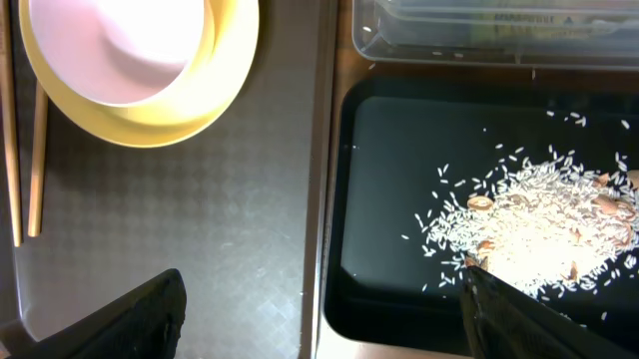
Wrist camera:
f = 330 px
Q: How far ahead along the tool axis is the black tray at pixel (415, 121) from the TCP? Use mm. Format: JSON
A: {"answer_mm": 169}
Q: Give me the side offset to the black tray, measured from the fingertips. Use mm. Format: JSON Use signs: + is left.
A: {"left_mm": -74}
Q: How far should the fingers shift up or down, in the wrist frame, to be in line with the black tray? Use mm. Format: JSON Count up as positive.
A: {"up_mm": 9}
